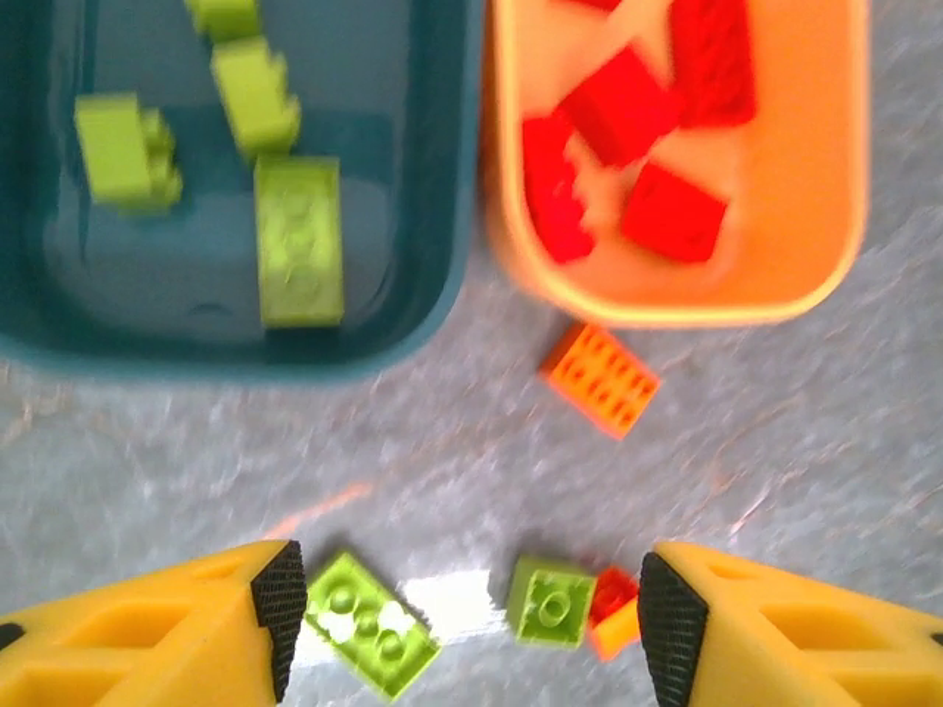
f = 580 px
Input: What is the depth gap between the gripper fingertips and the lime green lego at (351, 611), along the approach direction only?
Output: approx. 10.4 cm
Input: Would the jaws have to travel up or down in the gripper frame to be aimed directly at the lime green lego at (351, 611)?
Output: down
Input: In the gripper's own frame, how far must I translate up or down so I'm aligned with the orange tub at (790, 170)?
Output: up 3.2 cm
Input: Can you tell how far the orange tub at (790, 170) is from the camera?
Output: approx. 27.4 cm
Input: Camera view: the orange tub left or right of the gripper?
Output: right
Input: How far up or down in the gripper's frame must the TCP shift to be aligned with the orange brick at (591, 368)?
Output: down 4.9 cm
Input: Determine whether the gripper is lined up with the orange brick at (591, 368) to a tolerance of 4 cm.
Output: no
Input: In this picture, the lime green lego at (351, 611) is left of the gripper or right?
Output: left
